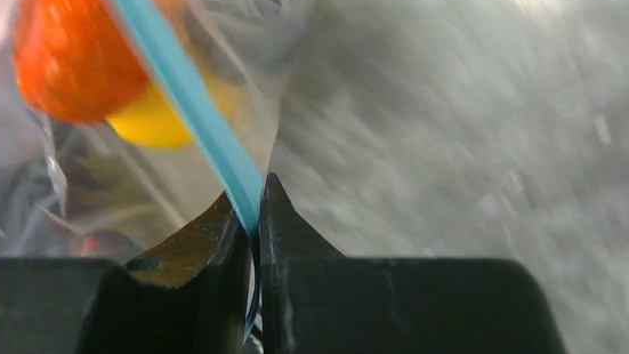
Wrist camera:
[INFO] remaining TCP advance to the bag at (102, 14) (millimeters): 74
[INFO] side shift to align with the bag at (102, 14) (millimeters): 67 to the left
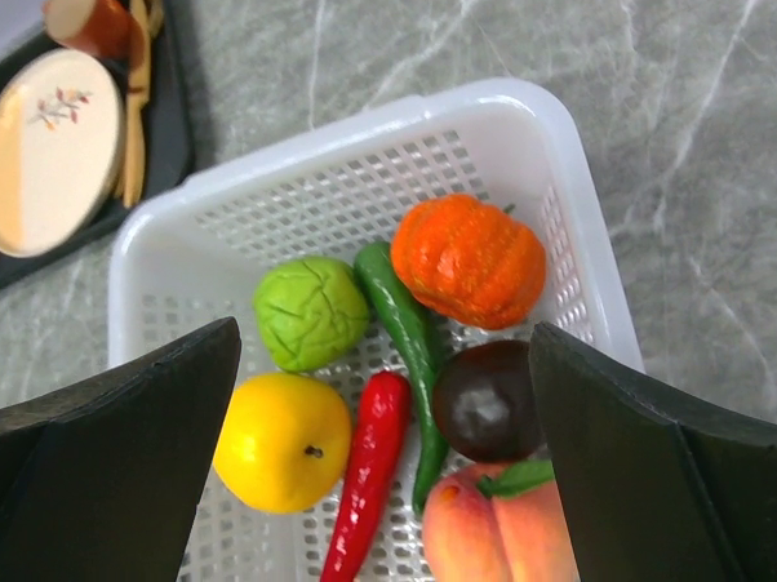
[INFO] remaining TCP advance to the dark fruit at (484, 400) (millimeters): 25
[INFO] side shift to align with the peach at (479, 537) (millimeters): 41 to the right
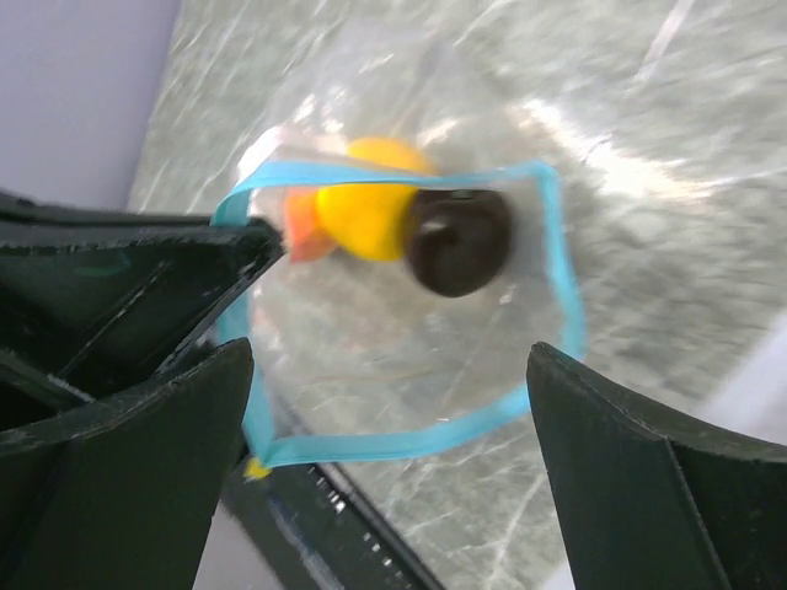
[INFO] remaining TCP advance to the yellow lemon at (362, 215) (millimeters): 134
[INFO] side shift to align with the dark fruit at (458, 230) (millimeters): 32 to the right
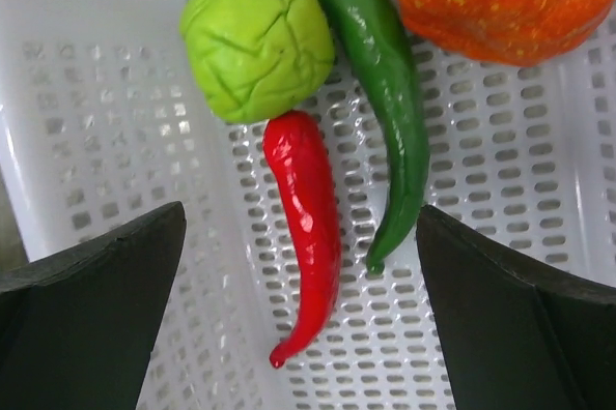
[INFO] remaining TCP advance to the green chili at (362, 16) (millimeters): 83
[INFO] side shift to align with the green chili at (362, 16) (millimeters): 27 to the right
